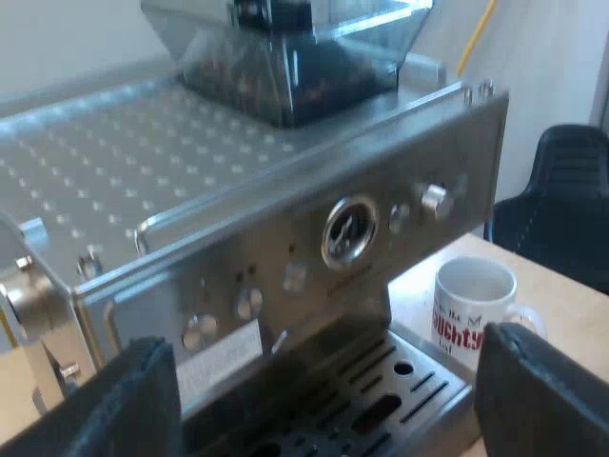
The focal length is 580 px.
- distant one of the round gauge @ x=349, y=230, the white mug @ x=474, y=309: the white mug
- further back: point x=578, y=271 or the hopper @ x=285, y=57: point x=578, y=271
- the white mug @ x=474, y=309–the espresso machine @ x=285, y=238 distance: 0.328 m
